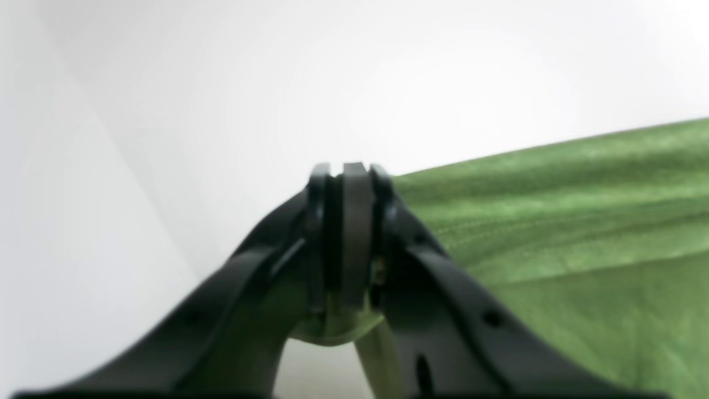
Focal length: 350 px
**Question:** How much distance separates the camera from the point at (324,141)?
**Answer:** 22.8 inches

**Question:** Which is the more distant of the point at (155,342) and the point at (109,44)?
**Answer:** the point at (109,44)

**Question:** Estimate depth: the point at (503,126).
**Answer:** 21.1 inches

**Question:** How much distance lies between the point at (155,342) and the point at (350,43), point to point?
**Answer:** 21.3 inches

**Question:** Estimate the real-world distance between the point at (350,67) and the point at (324,141).
**Answer:** 4.8 inches

**Question:** the camera and the point at (350,67) more than 40 inches apart? Reply YES or NO.
**Answer:** NO

